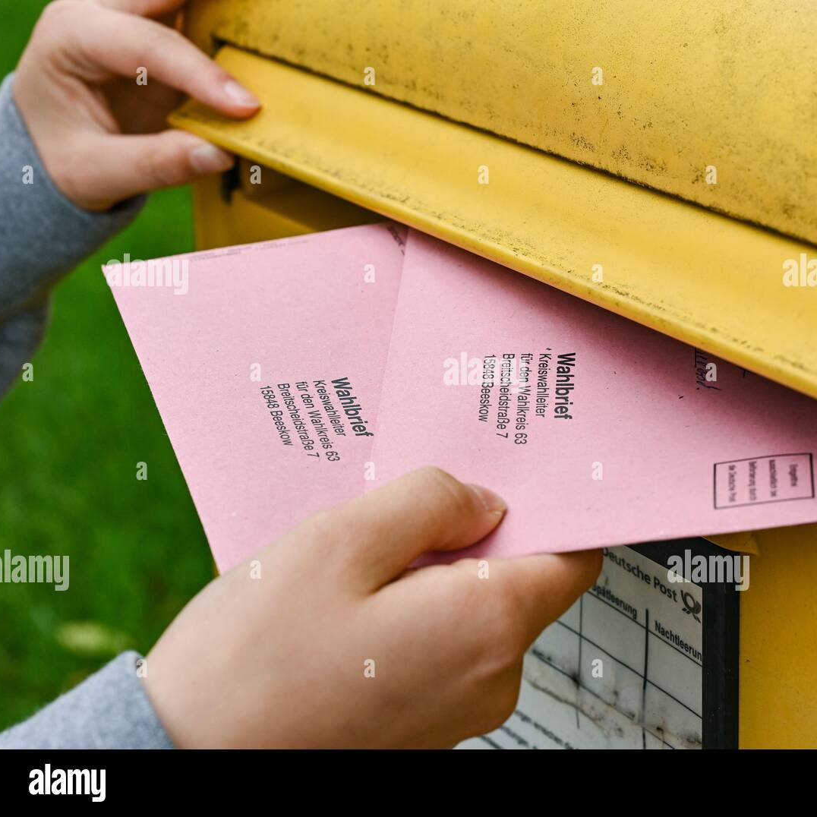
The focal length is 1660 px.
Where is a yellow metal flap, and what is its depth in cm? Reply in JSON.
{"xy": [604, 242], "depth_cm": 56.5}
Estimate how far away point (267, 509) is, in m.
0.557
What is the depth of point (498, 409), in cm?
56.9
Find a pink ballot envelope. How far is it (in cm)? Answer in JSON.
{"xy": [588, 417], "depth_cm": 56.0}
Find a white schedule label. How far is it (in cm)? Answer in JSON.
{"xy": [613, 666], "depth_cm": 63.9}
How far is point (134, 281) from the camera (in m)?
0.622
